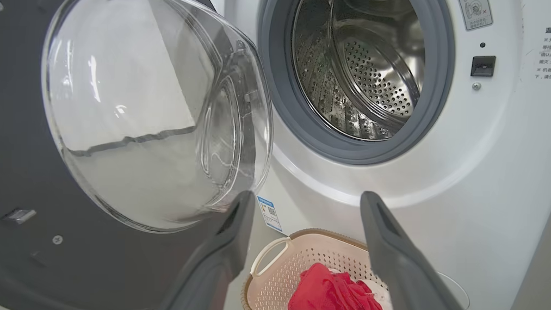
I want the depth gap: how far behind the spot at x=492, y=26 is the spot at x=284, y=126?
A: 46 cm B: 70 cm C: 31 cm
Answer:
C
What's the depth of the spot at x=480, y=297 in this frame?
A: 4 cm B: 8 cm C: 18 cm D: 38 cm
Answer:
D
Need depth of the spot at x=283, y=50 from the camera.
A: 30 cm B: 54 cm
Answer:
B
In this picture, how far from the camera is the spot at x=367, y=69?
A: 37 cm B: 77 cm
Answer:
B
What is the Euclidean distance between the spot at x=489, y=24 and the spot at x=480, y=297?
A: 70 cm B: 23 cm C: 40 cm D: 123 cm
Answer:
C
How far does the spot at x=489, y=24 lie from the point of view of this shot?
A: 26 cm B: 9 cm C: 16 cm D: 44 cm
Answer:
A
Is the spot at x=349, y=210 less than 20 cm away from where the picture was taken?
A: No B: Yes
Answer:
A
